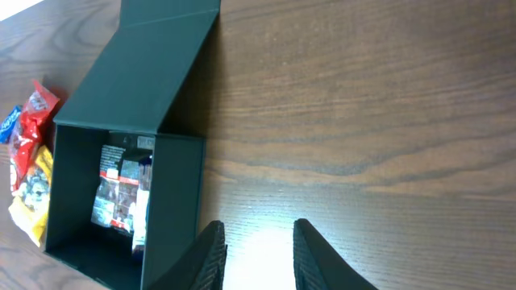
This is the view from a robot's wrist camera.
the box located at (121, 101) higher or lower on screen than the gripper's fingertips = higher
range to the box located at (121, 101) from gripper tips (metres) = 0.28
